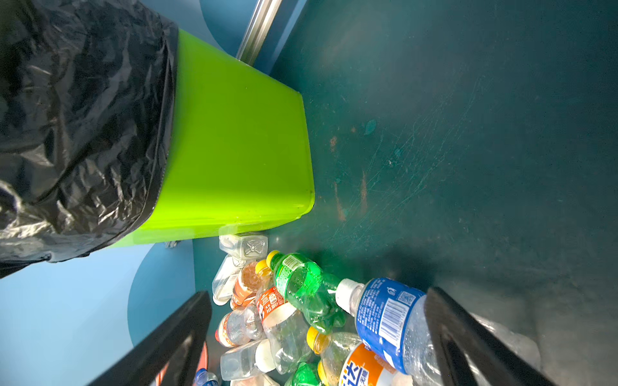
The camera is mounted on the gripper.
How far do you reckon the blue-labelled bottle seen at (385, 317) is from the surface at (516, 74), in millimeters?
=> Estimated: 227 millimeters.
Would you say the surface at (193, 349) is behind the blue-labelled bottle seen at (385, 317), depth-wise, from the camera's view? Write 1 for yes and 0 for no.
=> 0
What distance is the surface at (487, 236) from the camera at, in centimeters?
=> Somewhere near 18.8 centimeters.
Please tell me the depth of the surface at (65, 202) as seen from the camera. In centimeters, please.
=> Close to 17.4 centimeters.
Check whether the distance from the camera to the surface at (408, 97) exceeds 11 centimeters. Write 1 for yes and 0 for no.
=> 1
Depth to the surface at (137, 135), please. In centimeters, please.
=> Roughly 21.1 centimeters.
